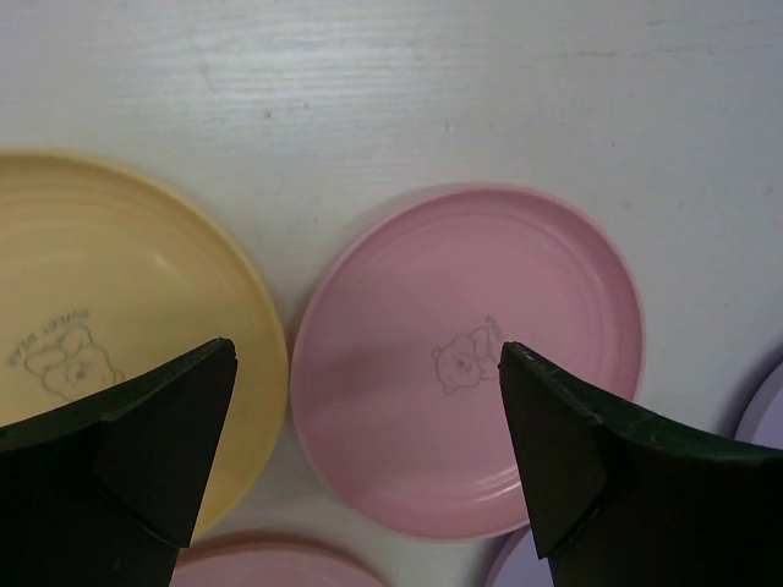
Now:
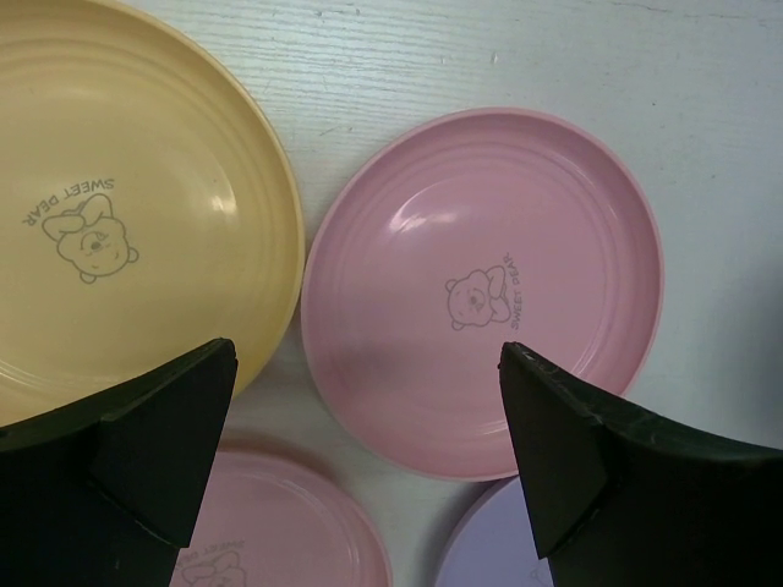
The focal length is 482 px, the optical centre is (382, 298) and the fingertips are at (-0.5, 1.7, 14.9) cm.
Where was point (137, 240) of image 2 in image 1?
[121, 362]
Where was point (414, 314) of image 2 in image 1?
[404, 387]
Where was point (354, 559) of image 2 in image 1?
out of view
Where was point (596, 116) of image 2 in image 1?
[559, 167]
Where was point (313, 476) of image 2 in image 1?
[328, 562]
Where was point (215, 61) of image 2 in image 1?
[158, 181]
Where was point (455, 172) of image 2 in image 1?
[428, 244]
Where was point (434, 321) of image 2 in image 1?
[425, 389]
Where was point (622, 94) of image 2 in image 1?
[581, 141]
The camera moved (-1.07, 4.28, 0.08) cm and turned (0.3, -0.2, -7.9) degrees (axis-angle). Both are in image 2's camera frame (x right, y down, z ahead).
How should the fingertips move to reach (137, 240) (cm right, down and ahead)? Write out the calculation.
In image 1: (121, 362)
Lens distortion: small
Without the rotation = (121, 362) rotated by (-0.3, 0.2, 7.9) degrees = (117, 328)
Shift in y = 328 − 240 = 88 px
Pixels from centre = 328 − 298 = 30 px
Depth = (focal length × move down − pixels from centre × move ahead) ÷ shift = (482 × 4.28 − 30 × 0.08) ÷ 88 = (2062.96 − 2.4) ÷ 88 = 2060.56 ÷ 88 = 23.4 cm
Right of the camera = (x − centre x) × depth ÷ focal length = (137 − 382) × 23.4 ÷ 482 = -11.9 cm
Down from the camera = (y − centre y) × depth ÷ focal length = (240 − 298) × 23.4 ÷ 482 = -2.8 cm
From the fingertips = (right, down, depth) − fingertips = (-11.9, -2.8, 23.4) − (-0.5, 1.7, 14.9) = (-11.4, -4.5, 8.5) cm
Between the fingers? no
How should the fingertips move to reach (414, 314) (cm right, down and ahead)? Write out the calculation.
In image 1: (404, 387)
Lens distortion: small
Without the rotation = (404, 387) rotated by (-0.3, 0.2, 7.9) degrees = (393, 392)
Shift in y = 392 − 314 = 78 px
Pixels from centre = 392 − 298 = 94 px
Depth = (focal length × move down − pixels from centre × move ahead) ÷ shift = (482 × 4.28 − 94 × 0.08) ÷ 78 = (2062.96 − 7.52) ÷ 78 = 2055.44 ÷ 78 = 26.4 cm
Right of the camera = (x − centre x) × depth ÷ focal length = (414 − 382) × 26.4 ÷ 482 = 1.8 cm
Down from the camera = (y − centre y) × depth ÷ focal length = (314 − 298) × 26.4 ÷ 482 = 0.9 cm
From the fingertips = (right, down, depth) − fingertips = (1.8, 0.9, 26.4) − (-0.5, 1.7, 14.9) = (2.3, -0.8, 11.5) cm
Between the fingers? no
